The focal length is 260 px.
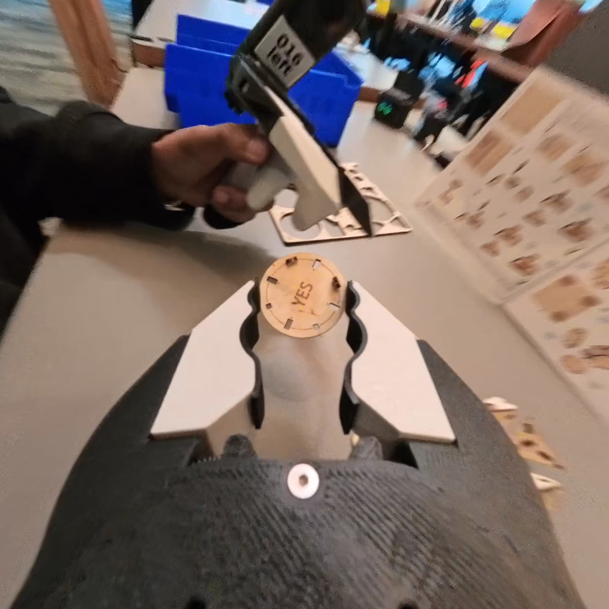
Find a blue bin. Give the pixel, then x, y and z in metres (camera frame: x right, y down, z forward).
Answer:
(204,85), at (-0.141, -0.307, 0.359)

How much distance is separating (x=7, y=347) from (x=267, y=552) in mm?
240

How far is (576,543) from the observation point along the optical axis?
0.559 feet

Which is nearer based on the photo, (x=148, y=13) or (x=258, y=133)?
(x=258, y=133)

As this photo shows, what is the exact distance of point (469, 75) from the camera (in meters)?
2.505

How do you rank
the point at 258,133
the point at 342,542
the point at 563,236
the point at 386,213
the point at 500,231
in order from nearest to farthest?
the point at 342,542 < the point at 258,133 < the point at 563,236 < the point at 500,231 < the point at 386,213

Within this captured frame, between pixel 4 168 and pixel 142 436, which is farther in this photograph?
pixel 4 168

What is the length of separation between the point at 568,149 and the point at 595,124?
0.075 feet

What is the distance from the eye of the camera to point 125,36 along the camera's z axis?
106.15 inches

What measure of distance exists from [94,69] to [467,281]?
2016 mm

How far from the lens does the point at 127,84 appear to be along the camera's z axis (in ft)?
1.530

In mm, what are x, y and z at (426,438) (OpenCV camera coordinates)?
(29, 32, 62)

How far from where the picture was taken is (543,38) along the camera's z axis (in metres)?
1.461

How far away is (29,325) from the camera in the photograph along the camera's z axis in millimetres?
187

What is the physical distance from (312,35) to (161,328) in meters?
0.250

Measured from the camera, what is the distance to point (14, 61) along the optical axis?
2097 mm

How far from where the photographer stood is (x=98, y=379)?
0.175 meters

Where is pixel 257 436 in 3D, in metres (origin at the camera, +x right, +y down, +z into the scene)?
(-0.032, 0.089, 0.172)
